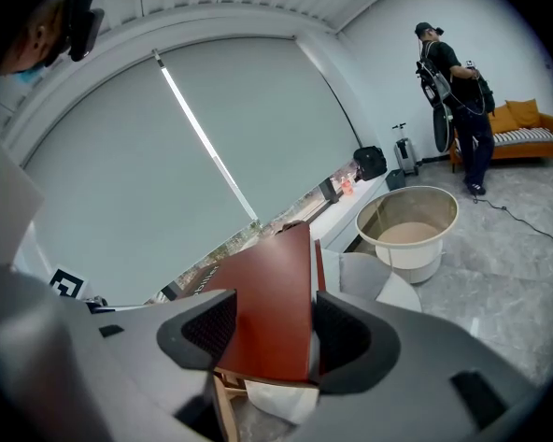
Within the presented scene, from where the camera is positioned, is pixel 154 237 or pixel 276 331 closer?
pixel 276 331

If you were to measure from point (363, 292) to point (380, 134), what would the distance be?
6.438 ft

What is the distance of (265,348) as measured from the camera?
0.065 metres

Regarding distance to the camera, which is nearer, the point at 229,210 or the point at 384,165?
the point at 229,210

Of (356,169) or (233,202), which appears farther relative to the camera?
(356,169)

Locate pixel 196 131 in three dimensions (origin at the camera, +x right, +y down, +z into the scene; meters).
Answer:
(-0.554, -0.627, 0.806)

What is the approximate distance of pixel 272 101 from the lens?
102.5 cm

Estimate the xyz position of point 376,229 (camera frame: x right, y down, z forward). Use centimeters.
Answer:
(74.2, 6.1, 91.3)

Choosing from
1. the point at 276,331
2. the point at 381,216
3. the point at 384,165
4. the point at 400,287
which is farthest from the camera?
the point at 384,165

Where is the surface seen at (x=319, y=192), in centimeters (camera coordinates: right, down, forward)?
(46.5, -30.8, 149.1)

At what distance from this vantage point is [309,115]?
1.200 metres

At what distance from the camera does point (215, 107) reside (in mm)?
839

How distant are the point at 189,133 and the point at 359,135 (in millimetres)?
1917

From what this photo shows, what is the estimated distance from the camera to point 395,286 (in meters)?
0.473

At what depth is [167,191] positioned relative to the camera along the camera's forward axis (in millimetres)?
763

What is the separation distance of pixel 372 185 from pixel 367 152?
1.429 ft

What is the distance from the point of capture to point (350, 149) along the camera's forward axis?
147.7 cm

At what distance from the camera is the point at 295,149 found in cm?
114.2

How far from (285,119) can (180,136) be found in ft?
2.825

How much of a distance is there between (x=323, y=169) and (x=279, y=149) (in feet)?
1.597

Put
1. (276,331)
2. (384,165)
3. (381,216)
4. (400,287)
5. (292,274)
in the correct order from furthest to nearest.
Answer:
(384,165) > (381,216) > (400,287) > (292,274) > (276,331)

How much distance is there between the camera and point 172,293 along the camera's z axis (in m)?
0.805

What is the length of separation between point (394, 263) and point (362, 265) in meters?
0.208
